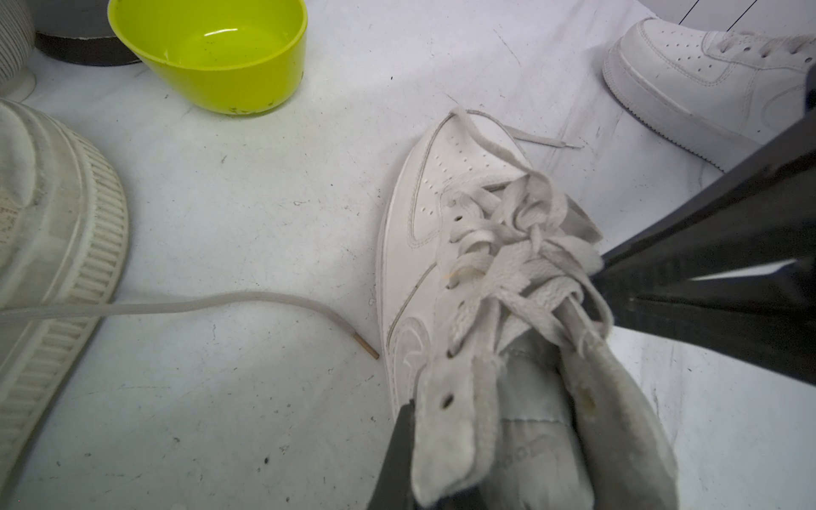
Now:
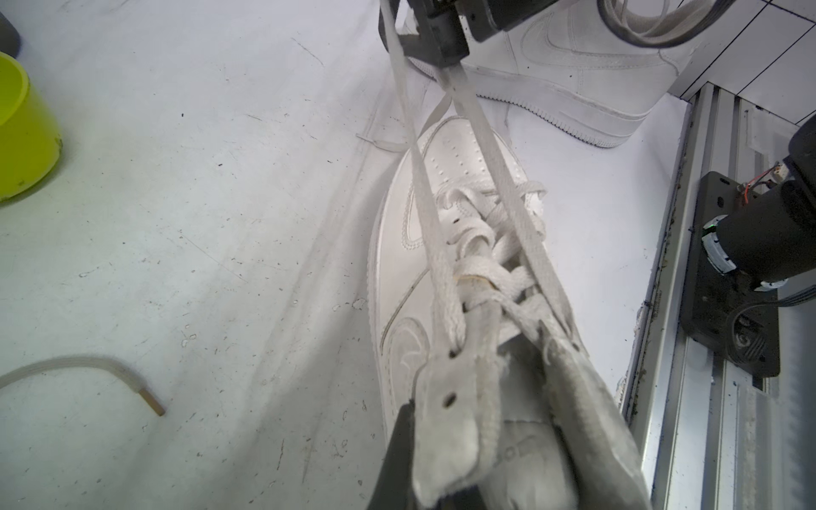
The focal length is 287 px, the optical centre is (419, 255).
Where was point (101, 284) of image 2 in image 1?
[310, 217]
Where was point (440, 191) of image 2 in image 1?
moved
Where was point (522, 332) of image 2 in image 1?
moved
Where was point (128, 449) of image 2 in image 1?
[316, 384]
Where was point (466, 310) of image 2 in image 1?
moved
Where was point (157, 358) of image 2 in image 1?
[347, 306]
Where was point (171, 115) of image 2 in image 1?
[382, 76]
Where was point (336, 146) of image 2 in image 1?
[525, 152]
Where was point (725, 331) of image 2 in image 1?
moved
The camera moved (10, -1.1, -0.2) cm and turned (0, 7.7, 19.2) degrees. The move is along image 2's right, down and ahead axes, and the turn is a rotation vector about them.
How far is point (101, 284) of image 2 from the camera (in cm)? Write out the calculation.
Same point in image 1: (310, 217)
Lens distortion: small
Without the rotation = (310, 217) rotated by (0, -7.7, -19.2) degrees = (257, 262)
Shift in x = 257 − 101 = 156 px
Pixels from centre = 257 − 419 = -162 px
Depth = (focal length × move right − pixels from centre × move ahead) ÷ shift = (287 × 10 − (-162) × (-0.2)) ÷ 156 = (2870 − 32.4) ÷ 156 = 2837.6 ÷ 156 = 18.2 cm
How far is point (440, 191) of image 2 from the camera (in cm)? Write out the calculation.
Same point in image 1: it moved, so can't triangulate
Depth ≈ 14.8 cm
